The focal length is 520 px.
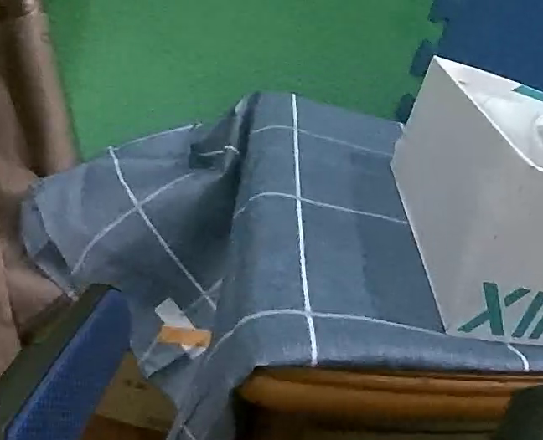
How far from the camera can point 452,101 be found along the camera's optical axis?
1.100ft

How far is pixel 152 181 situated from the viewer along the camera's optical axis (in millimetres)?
550

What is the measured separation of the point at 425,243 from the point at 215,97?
381 millimetres

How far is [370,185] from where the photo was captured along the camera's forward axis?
16.59 inches

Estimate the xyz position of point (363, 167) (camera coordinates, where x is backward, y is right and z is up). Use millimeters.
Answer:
(-446, 81, 46)

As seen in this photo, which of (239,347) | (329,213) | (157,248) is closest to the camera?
(239,347)

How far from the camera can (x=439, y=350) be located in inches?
10.39

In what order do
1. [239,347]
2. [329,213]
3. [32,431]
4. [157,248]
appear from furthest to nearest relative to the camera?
[157,248], [329,213], [239,347], [32,431]

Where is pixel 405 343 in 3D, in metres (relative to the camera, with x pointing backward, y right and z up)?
(-0.264, 0.070, -0.068)

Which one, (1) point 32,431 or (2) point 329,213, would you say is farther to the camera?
(2) point 329,213

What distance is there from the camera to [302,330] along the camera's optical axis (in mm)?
258

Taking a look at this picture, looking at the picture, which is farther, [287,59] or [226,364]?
[287,59]

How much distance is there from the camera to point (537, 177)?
22.4 cm

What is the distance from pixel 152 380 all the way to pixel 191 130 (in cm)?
29.6

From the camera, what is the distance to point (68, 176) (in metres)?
0.56

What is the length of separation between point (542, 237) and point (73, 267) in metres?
0.46

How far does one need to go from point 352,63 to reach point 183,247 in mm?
296

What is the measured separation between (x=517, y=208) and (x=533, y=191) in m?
0.01

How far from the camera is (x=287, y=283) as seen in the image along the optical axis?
0.29 metres

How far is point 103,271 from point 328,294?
12.67 inches

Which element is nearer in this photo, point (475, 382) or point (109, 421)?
point (475, 382)

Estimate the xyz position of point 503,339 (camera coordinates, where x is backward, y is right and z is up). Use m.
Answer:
(-0.280, 0.135, -0.075)

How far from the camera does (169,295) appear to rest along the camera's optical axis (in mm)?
542
